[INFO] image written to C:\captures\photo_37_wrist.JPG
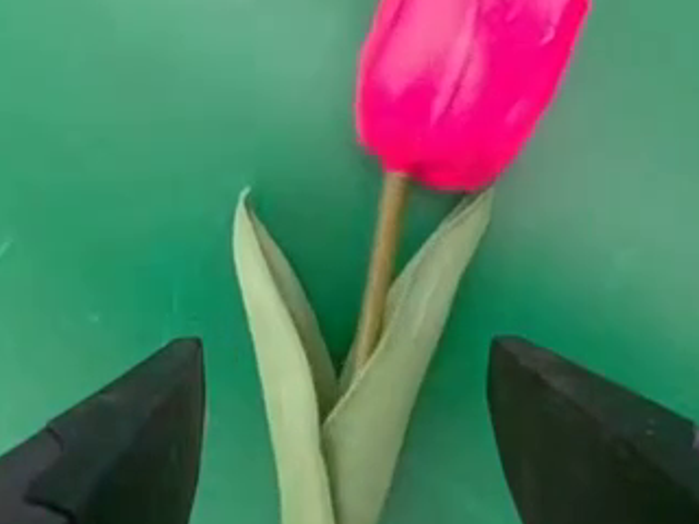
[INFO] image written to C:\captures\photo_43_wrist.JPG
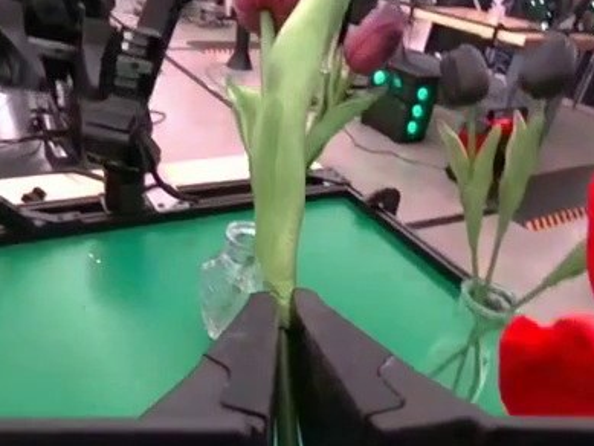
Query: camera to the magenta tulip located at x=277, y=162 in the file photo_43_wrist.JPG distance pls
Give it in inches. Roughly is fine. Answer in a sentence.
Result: The camera sees the magenta tulip located at x=277, y=162 in the file photo_43_wrist.JPG at a depth of 5in.
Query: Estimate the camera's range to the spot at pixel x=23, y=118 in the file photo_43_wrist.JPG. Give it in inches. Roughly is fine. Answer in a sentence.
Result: The scene depth at the spot at pixel x=23, y=118 in the file photo_43_wrist.JPG is 99in.
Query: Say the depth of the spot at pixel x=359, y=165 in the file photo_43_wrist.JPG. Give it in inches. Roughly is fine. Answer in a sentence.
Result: Along the camera's viewing axis, the spot at pixel x=359, y=165 in the file photo_43_wrist.JPG is 123in out.
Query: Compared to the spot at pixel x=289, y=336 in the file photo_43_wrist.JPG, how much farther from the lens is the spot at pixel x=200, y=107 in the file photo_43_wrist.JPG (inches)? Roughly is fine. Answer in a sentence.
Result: Depth-wise, the spot at pixel x=200, y=107 in the file photo_43_wrist.JPG exceeds the spot at pixel x=289, y=336 in the file photo_43_wrist.JPG by 135in.
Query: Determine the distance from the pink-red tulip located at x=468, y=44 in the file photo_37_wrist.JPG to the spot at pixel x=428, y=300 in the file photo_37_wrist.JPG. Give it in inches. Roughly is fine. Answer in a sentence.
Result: The Euclidean distance from the pink-red tulip located at x=468, y=44 in the file photo_37_wrist.JPG to the spot at pixel x=428, y=300 in the file photo_37_wrist.JPG measures 2in.
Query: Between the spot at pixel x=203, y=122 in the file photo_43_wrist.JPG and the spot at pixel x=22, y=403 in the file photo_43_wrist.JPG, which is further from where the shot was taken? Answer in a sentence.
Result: From the camera's viewpoint, the farther of the spot at pixel x=22, y=403 in the file photo_43_wrist.JPG and the spot at pixel x=203, y=122 in the file photo_43_wrist.JPG is the spot at pixel x=203, y=122 in the file photo_43_wrist.JPG.
